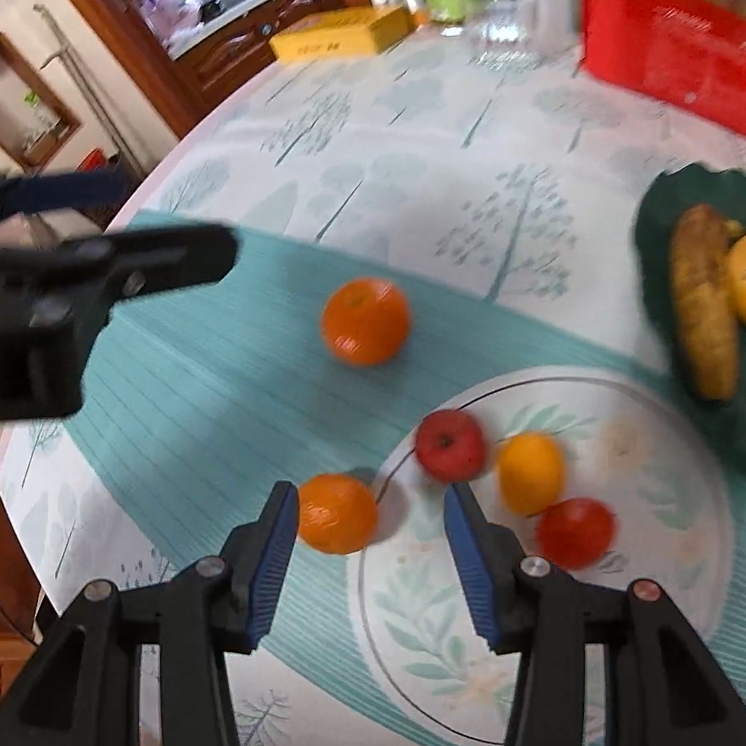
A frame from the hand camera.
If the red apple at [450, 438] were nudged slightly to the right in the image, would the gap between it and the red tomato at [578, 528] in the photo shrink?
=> yes
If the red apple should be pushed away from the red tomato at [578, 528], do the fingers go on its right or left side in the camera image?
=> right
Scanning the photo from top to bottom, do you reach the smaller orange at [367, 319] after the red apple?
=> no
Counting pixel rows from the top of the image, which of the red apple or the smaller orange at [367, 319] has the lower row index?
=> the smaller orange
